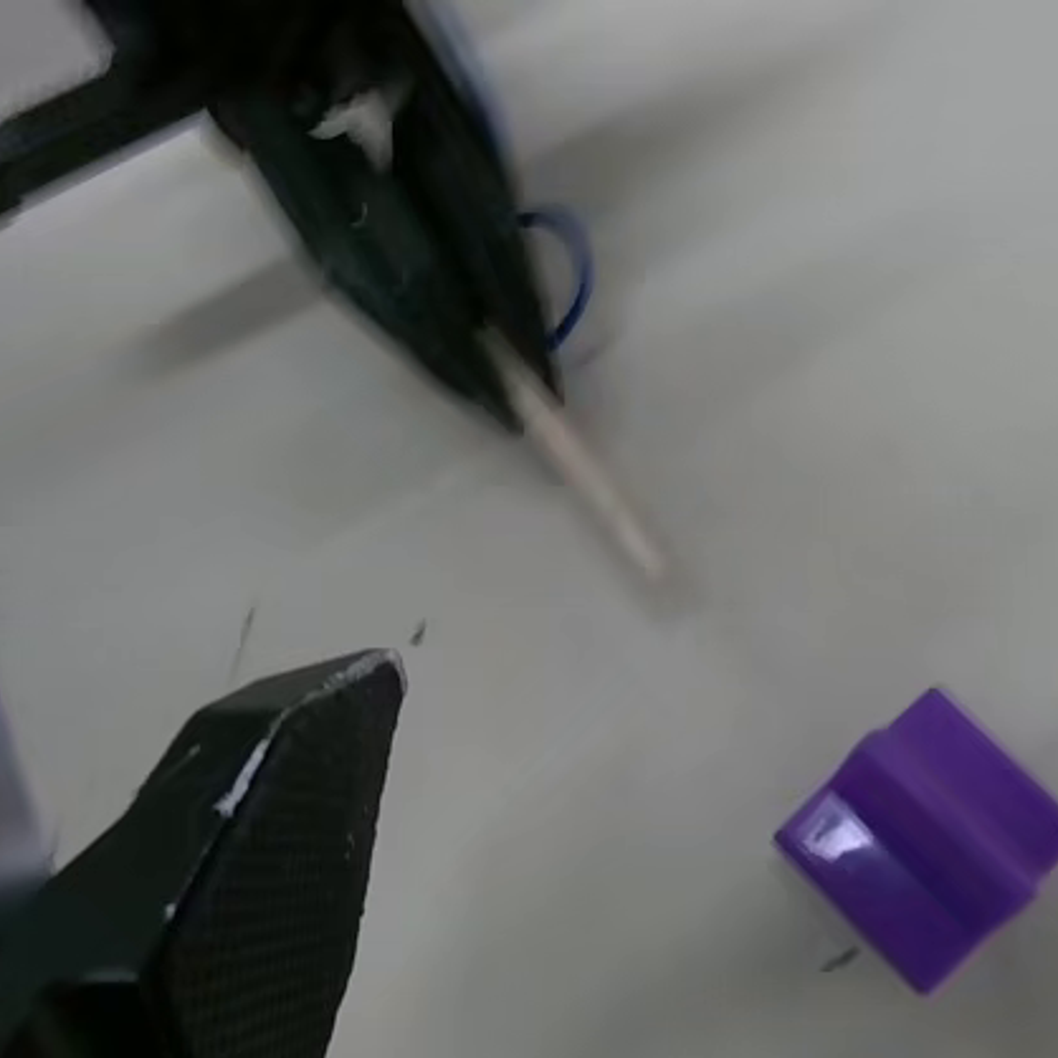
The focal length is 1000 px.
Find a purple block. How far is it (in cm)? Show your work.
Location: (930, 836)
Edge pixels: (850, 757), (1009, 917)
Apparent span = sqrt((1009 - 850)**2 + (917 - 757)**2) = 226 px
Physical span ~ 2.7 cm
Distance from the camera = focal length * physical span / apparent span = 1000 * 2.7 / 226 = 11.9 cm
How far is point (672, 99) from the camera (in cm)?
22.4
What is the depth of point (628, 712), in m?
0.160
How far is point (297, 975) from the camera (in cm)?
7.3
